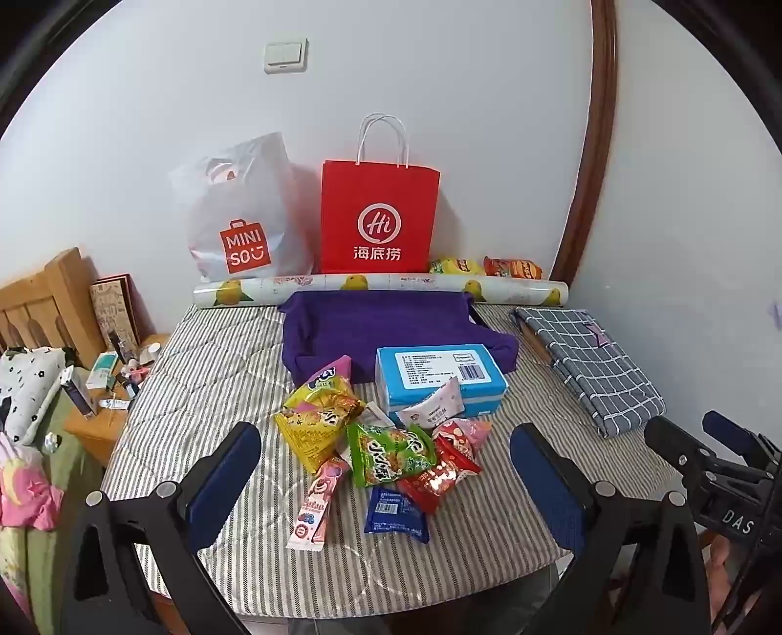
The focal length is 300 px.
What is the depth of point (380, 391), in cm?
38.2
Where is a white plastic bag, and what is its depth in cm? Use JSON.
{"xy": [237, 197], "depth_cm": 43.4}
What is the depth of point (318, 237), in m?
0.641
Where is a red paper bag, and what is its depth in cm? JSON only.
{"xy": [376, 208], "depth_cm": 53.2}
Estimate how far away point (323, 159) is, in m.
0.543
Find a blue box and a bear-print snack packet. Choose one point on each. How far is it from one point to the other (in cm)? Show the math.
Blue box: pixel (408, 373), depth ≈ 35.0 cm
Bear-print snack packet: pixel (384, 455), depth ≈ 25.5 cm
Gap in the image plane ≈ 6.9 cm
Depth gap = 35.0 − 25.5 = 9.5 cm
Distance = √(gap in the image plane² + depth gap²) = √(6.9² + 9.5²) = 11.7 cm
